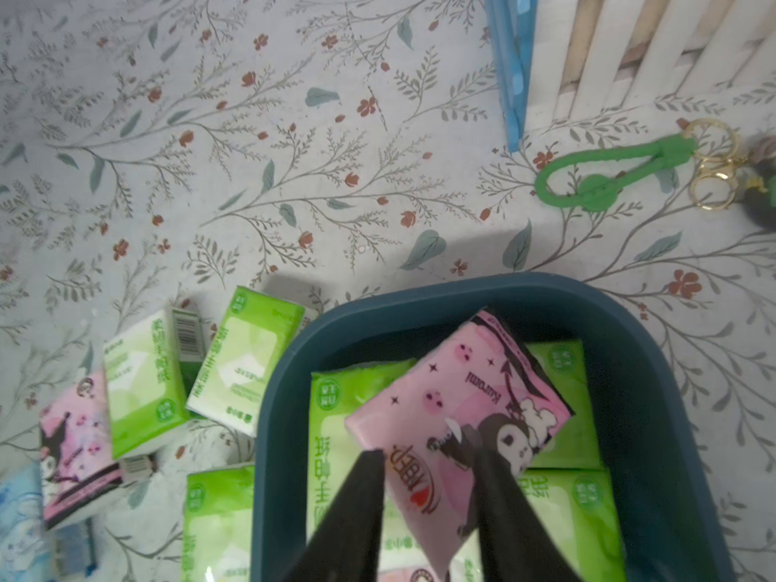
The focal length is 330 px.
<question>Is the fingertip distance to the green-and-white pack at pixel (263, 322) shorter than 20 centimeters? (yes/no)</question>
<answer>yes</answer>
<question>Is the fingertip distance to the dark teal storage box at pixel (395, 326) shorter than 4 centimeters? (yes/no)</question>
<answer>no</answer>
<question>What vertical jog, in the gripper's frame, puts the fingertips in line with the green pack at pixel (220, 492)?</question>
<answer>down: 8.1 centimeters</answer>
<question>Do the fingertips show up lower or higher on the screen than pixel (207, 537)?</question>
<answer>higher</answer>
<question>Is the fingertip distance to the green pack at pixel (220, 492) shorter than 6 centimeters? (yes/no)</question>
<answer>no</answer>
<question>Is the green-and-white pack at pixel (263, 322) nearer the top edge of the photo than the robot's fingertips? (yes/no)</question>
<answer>yes</answer>
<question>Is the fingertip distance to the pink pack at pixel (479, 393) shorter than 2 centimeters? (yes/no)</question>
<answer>no</answer>
